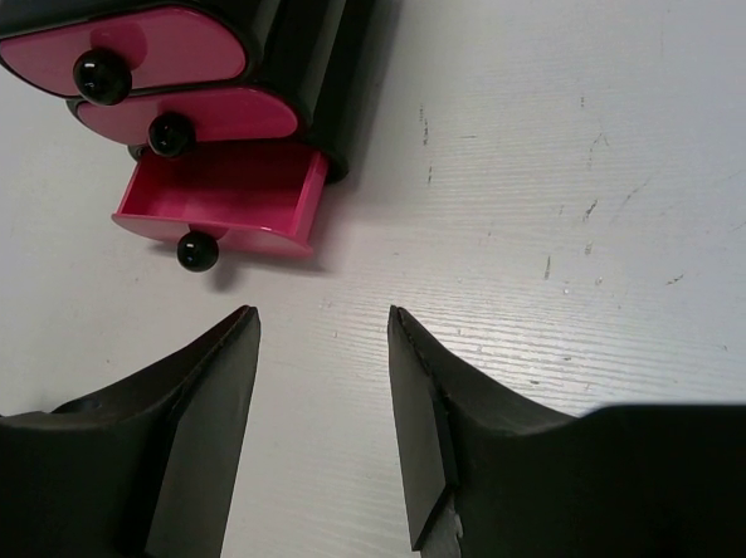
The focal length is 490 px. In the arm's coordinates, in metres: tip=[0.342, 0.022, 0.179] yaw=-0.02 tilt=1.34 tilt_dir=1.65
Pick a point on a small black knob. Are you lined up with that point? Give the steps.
Small black knob: pixel (101, 73)
Going straight down, the gripper lands at: (443, 403)
Error right in the image ≈ -0.142 m
Error up in the image ≈ 0.160 m
Image right, in the arm's axes = (cos(yaw), sin(yaw)) = (cos(-0.02), sin(-0.02)) = (1.000, -0.020)
Image up, in the arm's axes = (-sin(yaw), cos(yaw)) = (0.020, 1.000)
Move = error right · image right + error up · image up = -0.142 · (1.000, -0.020) + 0.160 · (0.020, 1.000) = (-0.139, 0.163) m
Goal = tip + move = (0.342, 0.022) + (-0.139, 0.163) = (0.203, 0.185) m
Distance to move = √((-0.139)² + 0.163²) = 0.214 m
Lined up (within 0.02 m)? 0.214 ≥ 0.02, so no
